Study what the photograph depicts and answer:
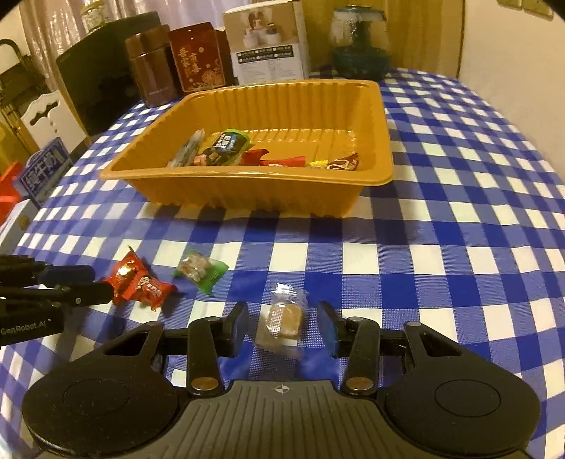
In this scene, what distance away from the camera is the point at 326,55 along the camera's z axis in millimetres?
499

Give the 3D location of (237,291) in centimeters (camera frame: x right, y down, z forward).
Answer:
(-3.3, 3.4, 19.1)

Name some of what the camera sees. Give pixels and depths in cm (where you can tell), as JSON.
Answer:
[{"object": "clear-wrapped brown candy", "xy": [283, 318]}, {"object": "orange plastic tray", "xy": [247, 192], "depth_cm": 21.6}]

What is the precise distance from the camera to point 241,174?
6.89 inches

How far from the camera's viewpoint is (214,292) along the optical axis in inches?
7.61

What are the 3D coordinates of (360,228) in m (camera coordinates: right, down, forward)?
(0.065, -0.013, 0.213)

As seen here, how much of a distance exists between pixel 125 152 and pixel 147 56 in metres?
0.373

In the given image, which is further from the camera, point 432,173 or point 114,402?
point 432,173

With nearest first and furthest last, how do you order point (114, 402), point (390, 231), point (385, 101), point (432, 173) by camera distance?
point (114, 402), point (390, 231), point (432, 173), point (385, 101)

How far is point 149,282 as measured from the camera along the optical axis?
0.607 ft

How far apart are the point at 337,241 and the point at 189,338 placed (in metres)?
0.153

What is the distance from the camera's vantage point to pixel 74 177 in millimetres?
360

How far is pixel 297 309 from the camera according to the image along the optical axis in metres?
0.165

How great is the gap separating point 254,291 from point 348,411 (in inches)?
5.76

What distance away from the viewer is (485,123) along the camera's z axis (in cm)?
32.0

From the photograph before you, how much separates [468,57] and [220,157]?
2.107 feet

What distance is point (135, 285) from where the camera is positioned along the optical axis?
0.618 ft

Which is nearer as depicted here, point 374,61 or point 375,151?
point 375,151
